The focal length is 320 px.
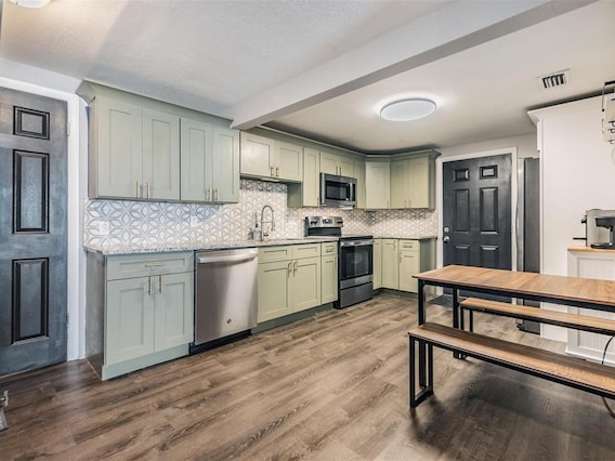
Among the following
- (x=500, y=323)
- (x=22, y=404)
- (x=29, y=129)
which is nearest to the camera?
(x=22, y=404)

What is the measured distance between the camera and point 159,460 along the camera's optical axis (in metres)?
1.58

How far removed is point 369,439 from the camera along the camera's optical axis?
1.67m

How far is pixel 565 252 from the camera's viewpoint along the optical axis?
2.98 meters

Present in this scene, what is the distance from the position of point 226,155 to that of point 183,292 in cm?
147

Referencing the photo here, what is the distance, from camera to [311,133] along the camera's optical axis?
4.27 meters

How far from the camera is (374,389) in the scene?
7.13ft

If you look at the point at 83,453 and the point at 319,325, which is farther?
the point at 319,325

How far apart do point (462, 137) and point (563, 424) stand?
3.61m

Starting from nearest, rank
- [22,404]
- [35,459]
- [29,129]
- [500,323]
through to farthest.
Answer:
1. [35,459]
2. [22,404]
3. [29,129]
4. [500,323]

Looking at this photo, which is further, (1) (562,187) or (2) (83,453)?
(1) (562,187)

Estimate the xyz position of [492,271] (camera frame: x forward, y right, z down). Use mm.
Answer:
(2320, 1387, 306)

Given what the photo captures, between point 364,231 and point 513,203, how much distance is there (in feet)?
7.61

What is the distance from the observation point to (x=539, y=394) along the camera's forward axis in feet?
6.74

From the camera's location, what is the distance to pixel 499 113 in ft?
10.9

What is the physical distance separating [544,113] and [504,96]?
53 centimetres

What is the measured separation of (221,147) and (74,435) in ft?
8.31

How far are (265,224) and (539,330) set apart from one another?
3.24 m

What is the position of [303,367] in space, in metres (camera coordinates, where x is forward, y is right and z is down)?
(2.52, -0.03, 1.09)

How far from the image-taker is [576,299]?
1486 mm

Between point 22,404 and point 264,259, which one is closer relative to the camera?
point 22,404

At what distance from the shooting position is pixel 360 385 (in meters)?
2.23

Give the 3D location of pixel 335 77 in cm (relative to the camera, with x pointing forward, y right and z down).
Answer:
(234, 21, -114)
